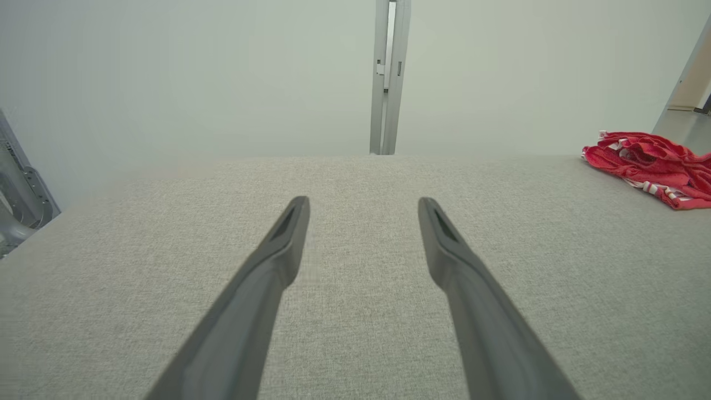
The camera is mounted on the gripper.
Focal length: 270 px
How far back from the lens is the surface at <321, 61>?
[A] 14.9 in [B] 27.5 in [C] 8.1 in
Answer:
B
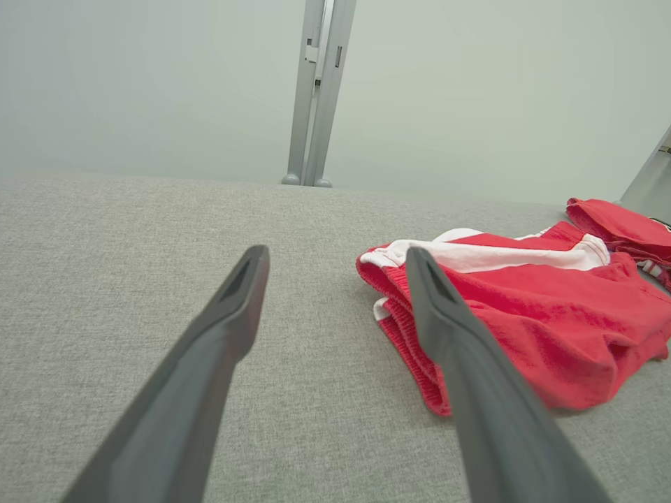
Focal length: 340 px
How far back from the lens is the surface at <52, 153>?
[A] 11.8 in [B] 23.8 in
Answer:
B
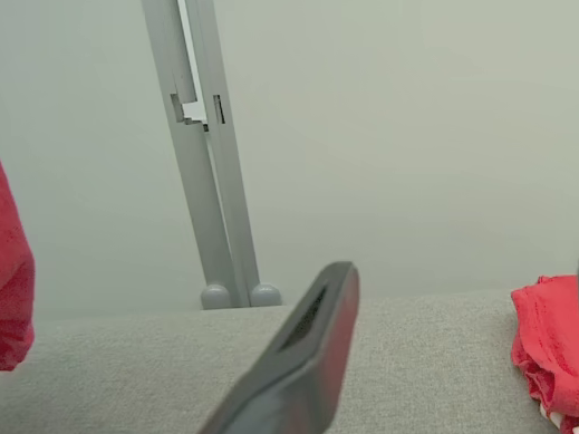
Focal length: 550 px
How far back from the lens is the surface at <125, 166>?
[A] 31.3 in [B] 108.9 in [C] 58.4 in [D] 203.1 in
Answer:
A
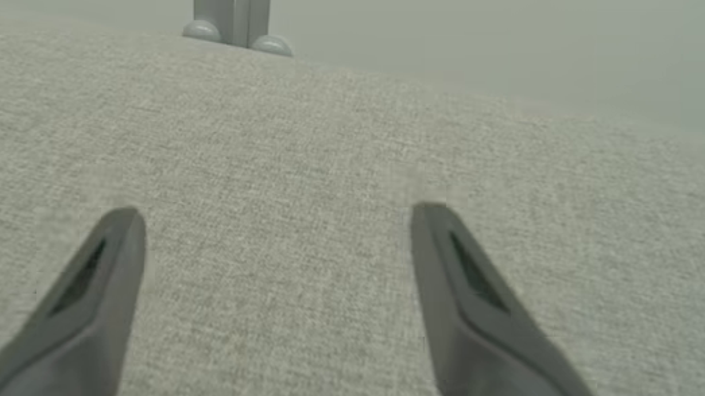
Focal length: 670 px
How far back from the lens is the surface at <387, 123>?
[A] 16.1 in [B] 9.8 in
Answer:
B
